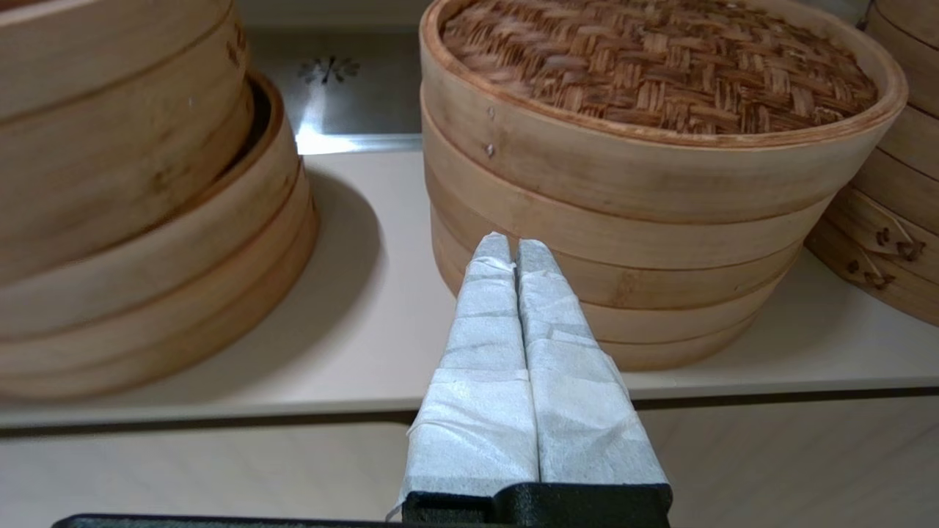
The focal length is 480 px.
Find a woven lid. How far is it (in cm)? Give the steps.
Location: (653, 66)
Edge pixels: (470, 73), (865, 73)
Span in pixels = 865 - 470 = 395 px
True span ≈ 22.4 cm
Depth = focal length · true span / span in pixels = 480 · 22.4 / 395 = 27.2 cm
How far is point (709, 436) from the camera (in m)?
0.36
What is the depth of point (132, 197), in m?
0.24
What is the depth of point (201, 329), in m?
0.30
